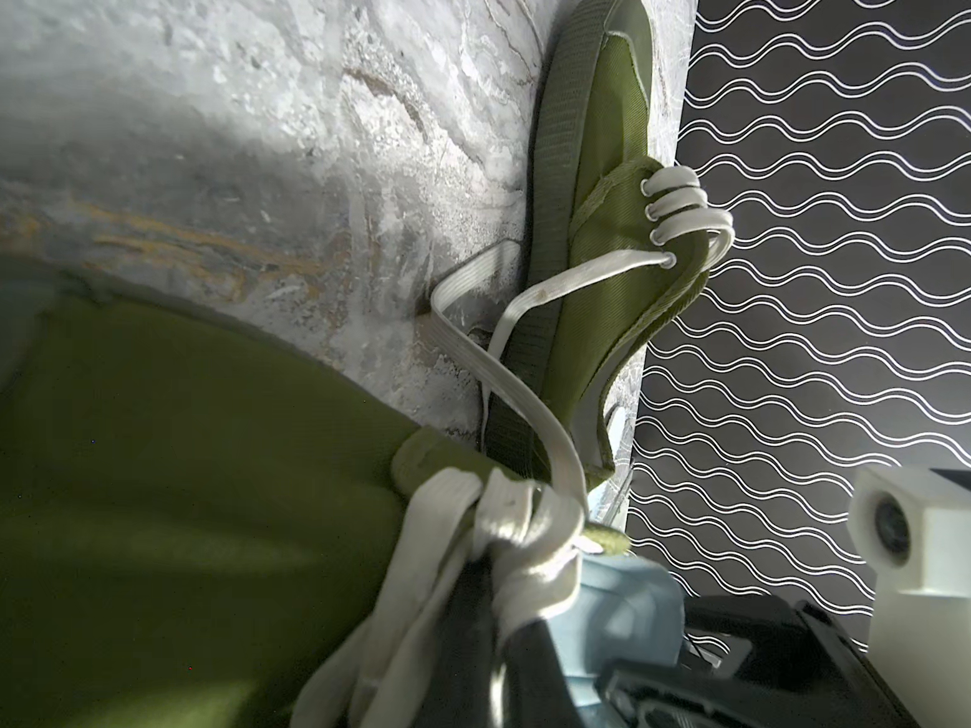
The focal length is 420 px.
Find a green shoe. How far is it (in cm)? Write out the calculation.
Position in the image: (621, 214)
Opposite edges: (533, 226), (714, 264)
Apparent span = sqrt((714 - 533)^2 + (264 - 226)^2) = 185 px
Real span: about 9.2 cm
Depth = focal length * real span / apparent span = 420 * 9.2 / 185 = 20.9 cm
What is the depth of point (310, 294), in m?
0.128
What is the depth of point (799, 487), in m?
0.605
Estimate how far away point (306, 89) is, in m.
0.115
